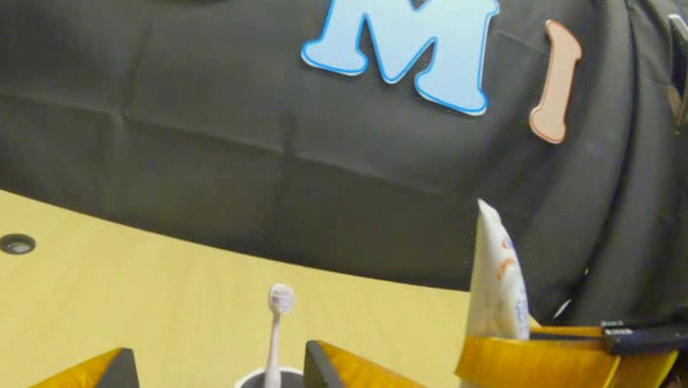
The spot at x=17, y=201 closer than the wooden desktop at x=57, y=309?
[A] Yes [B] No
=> [B] No
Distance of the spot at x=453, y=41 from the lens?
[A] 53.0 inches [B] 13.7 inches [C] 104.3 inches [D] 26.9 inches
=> [D] 26.9 inches
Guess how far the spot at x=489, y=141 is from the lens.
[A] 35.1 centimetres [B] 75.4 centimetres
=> [B] 75.4 centimetres
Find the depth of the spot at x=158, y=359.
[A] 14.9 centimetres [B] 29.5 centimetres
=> [B] 29.5 centimetres
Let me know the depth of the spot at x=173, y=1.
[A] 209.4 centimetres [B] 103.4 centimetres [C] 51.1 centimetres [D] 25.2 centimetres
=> [C] 51.1 centimetres
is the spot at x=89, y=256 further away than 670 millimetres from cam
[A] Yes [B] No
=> [B] No
